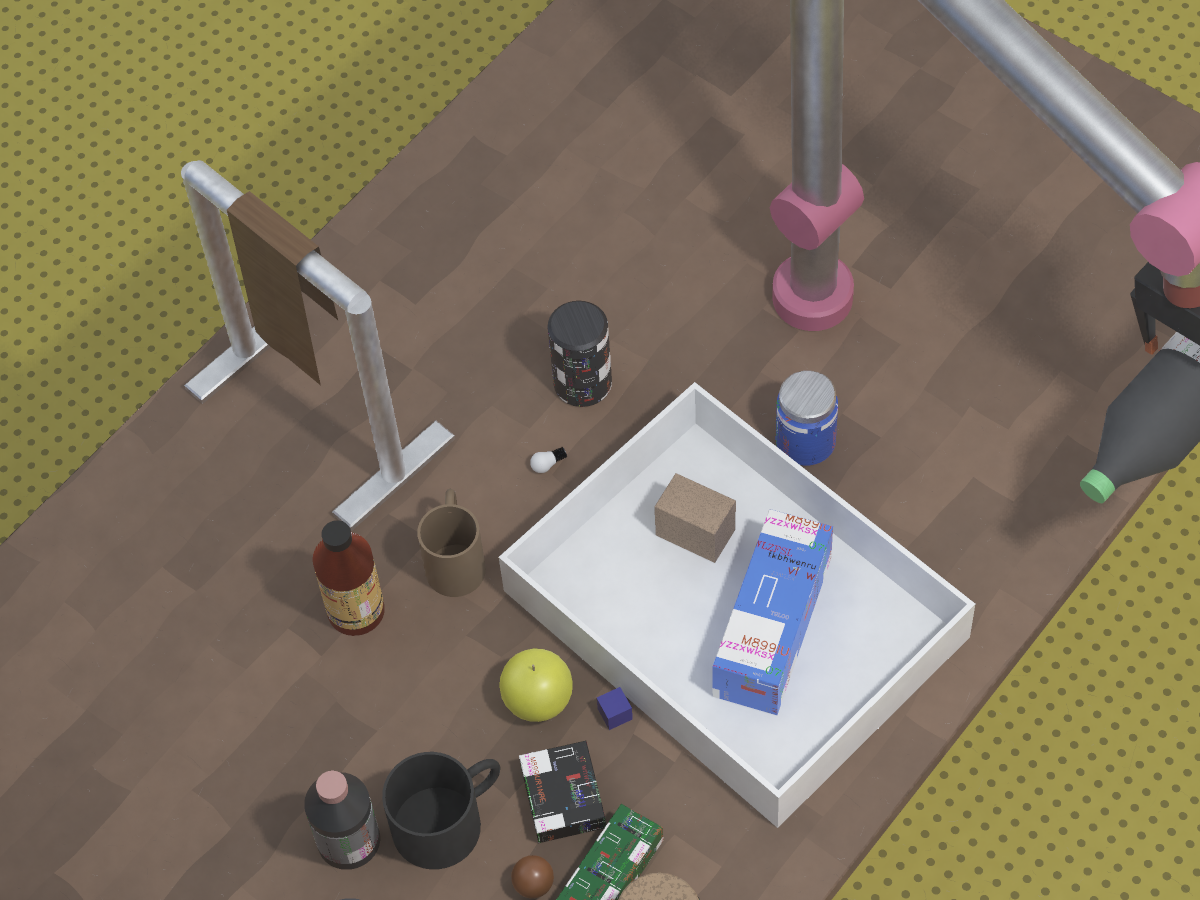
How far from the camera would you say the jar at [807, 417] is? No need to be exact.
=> 2.8 m
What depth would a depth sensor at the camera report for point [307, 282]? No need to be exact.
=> 2.8 m
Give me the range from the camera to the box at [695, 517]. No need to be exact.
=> 2.8 m
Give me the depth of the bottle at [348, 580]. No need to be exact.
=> 2.7 m
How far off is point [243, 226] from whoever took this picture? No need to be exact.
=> 2.7 m
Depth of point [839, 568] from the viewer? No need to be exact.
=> 2.8 m
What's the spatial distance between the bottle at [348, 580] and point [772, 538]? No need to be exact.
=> 0.4 m
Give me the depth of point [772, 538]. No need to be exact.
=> 2.8 m
